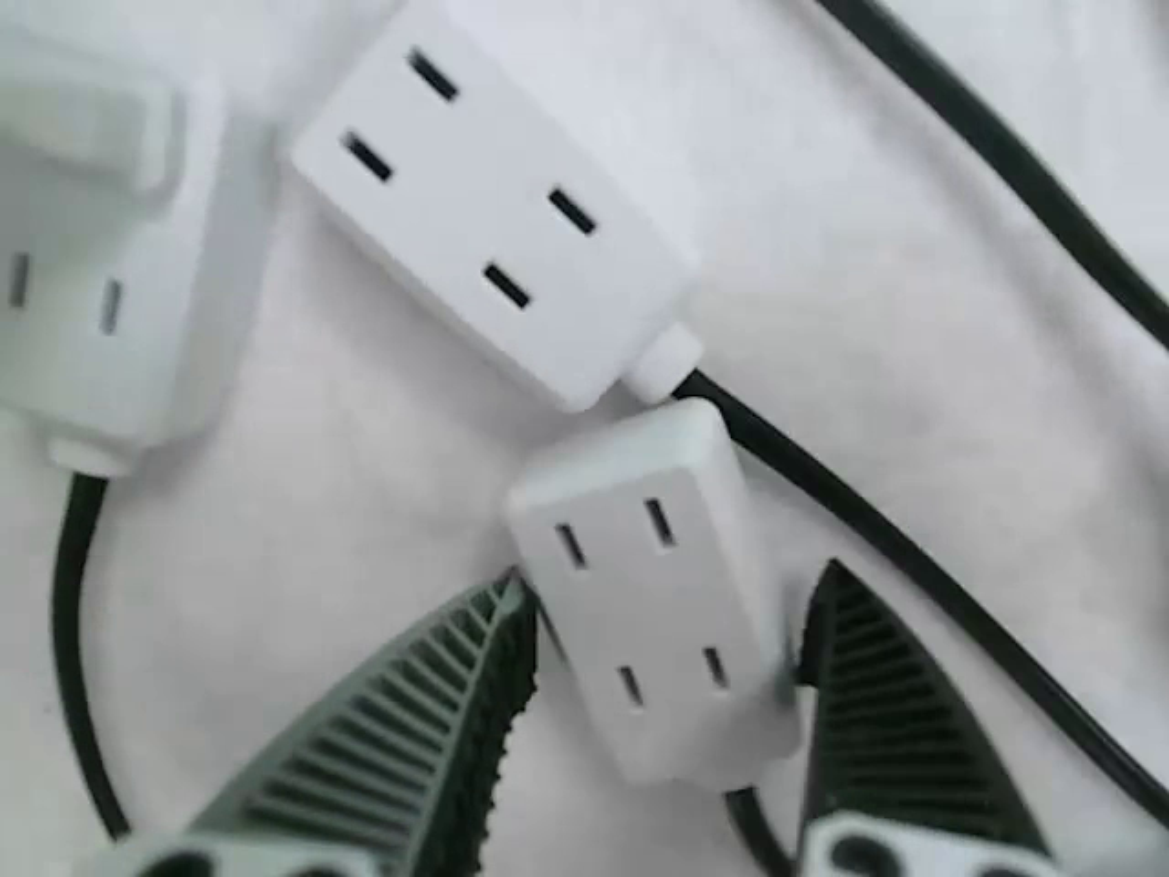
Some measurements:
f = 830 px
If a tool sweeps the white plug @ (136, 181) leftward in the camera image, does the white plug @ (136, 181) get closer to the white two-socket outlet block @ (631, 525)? no
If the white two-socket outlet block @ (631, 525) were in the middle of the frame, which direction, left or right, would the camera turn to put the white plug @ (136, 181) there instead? left
